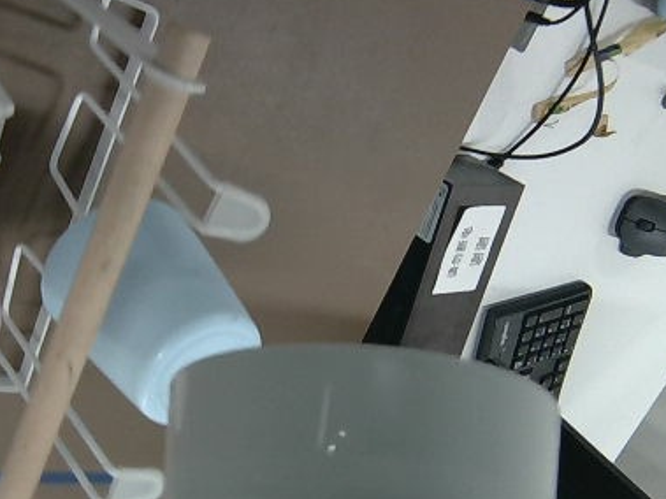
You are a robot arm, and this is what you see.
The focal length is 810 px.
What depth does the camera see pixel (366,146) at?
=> 52.1 centimeters
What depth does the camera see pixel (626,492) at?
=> 53.6 centimeters
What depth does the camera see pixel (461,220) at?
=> 65.7 centimeters
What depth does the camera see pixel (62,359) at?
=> 26.0 centimeters
